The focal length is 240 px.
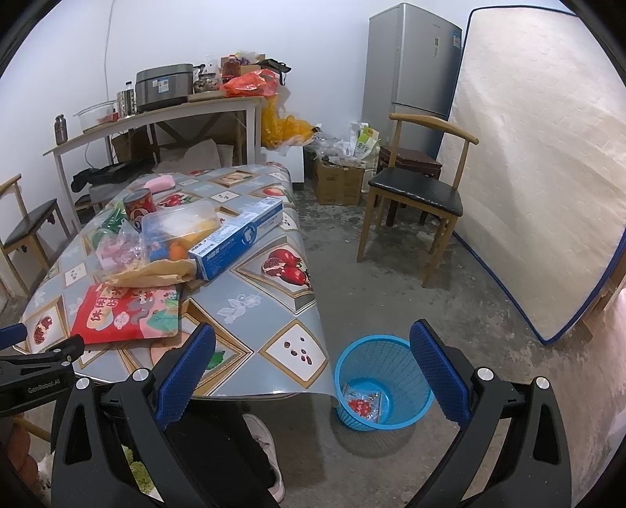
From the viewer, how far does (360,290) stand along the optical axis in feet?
3.34

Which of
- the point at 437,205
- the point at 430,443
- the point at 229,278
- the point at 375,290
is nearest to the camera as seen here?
the point at 229,278

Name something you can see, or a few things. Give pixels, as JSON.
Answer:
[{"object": "blue mesh plastic wastebasket", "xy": [385, 385]}]

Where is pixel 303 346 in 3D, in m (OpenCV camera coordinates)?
(-0.007, 0.100, 0.263)

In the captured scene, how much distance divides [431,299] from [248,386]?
98.4 cm

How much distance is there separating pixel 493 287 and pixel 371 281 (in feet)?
2.45

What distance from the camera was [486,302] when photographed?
967 millimetres

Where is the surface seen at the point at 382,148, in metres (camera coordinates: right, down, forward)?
(0.470, -0.705, 1.383)

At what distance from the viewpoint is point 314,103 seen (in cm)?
188.1

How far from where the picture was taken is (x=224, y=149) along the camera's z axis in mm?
1367

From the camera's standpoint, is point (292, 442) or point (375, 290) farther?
point (375, 290)

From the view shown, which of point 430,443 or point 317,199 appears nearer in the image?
point 430,443

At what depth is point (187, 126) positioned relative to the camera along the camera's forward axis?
1510 millimetres

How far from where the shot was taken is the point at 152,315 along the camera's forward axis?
25.1cm

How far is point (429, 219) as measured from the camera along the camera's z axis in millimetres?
1589

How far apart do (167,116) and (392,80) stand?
1.52m

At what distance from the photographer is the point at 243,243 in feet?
1.26

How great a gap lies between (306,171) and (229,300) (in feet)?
5.53
